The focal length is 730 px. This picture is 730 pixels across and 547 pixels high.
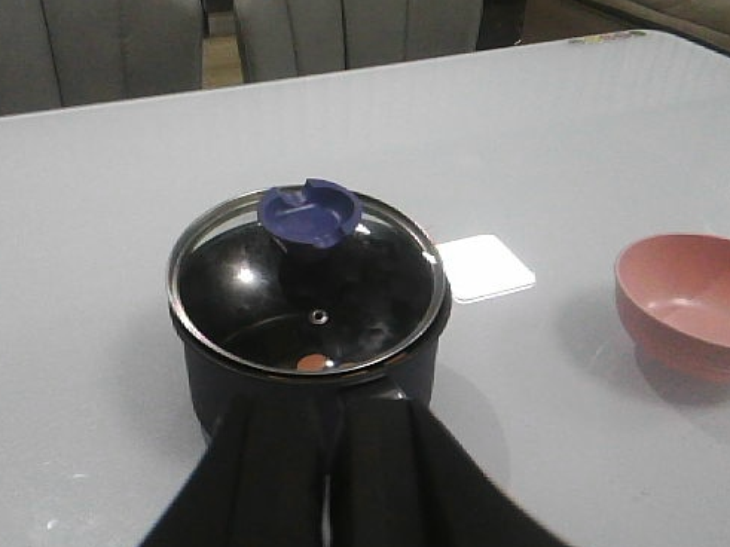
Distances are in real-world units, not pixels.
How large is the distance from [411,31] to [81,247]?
95.4 centimetres

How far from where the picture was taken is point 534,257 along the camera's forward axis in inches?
24.80

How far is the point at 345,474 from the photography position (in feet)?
0.320

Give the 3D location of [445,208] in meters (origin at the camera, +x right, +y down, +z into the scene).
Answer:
(0.076, -0.061, 0.696)

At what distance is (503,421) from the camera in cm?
47.8

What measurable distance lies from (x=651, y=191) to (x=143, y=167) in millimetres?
511

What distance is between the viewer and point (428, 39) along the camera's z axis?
1.396 meters

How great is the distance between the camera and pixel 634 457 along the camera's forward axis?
1.502 feet

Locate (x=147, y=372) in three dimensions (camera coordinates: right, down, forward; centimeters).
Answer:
(-15.1, 6.9, 50.3)

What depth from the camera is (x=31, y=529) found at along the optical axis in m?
0.402

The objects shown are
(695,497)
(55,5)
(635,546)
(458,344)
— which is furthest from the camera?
(55,5)

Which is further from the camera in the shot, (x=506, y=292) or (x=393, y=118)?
(x=393, y=118)

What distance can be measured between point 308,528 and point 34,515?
1.271 ft

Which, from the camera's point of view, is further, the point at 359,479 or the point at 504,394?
the point at 504,394

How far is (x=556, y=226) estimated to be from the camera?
674 millimetres

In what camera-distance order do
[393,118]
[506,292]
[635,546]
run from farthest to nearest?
[393,118]
[506,292]
[635,546]

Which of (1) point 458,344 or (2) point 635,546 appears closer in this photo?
(2) point 635,546

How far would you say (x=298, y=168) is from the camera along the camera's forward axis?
752mm

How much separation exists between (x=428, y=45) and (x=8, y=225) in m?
0.956

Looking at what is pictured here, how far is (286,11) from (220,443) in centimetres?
130.9

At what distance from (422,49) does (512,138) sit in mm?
652

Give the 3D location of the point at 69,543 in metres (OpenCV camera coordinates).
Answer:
(-0.162, 0.148, 0.396)

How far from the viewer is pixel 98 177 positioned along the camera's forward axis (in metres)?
0.726
